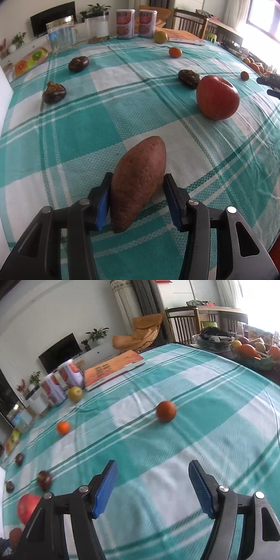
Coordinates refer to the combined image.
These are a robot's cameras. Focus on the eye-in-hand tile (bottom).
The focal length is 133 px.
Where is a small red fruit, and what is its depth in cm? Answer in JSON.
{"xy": [166, 411], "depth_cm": 19.9}
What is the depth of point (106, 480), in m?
0.088
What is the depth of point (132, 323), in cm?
188.6
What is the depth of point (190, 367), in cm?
31.1
